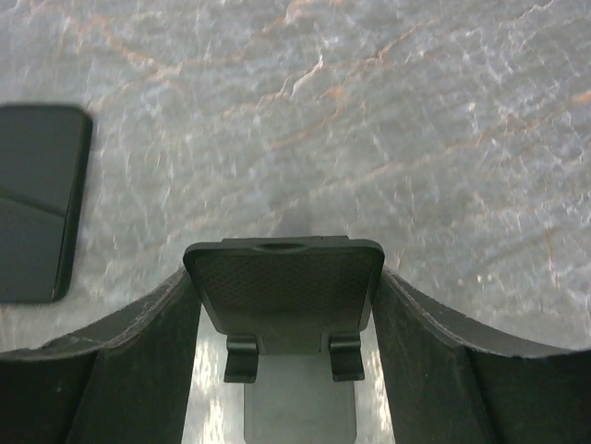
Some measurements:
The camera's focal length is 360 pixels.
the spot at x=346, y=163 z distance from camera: 270 mm
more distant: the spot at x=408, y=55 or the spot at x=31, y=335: the spot at x=408, y=55
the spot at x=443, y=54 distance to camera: 287 mm
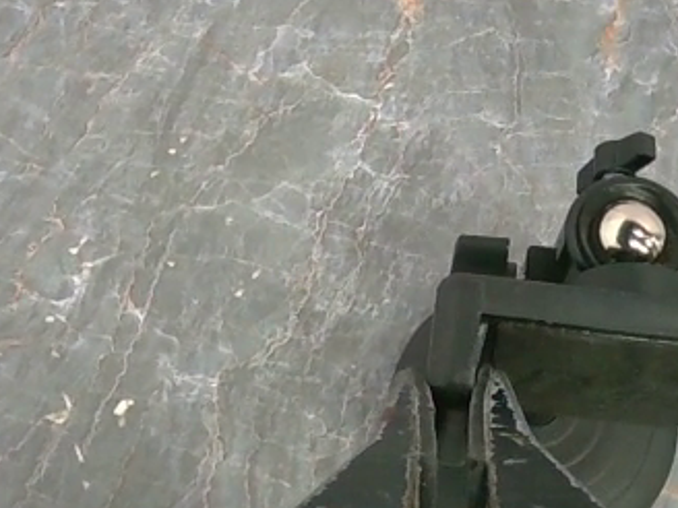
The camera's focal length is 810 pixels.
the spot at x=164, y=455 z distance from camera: 326 mm
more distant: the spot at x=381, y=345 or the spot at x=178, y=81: the spot at x=178, y=81
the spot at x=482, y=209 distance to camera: 352 mm
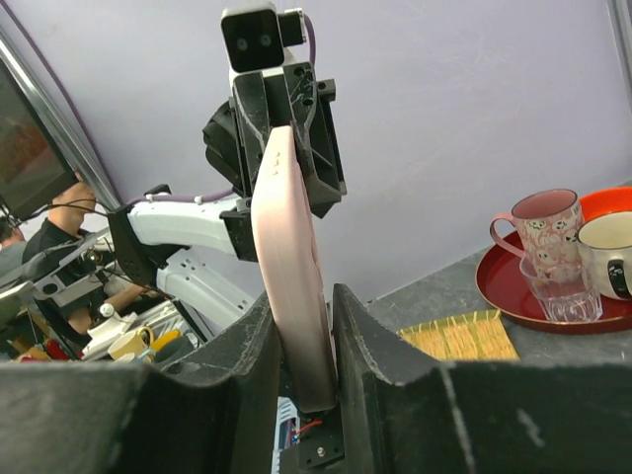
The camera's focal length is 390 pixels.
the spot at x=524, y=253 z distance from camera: 607 mm
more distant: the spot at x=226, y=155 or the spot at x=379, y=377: the spot at x=226, y=155
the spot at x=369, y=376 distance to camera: 66 mm
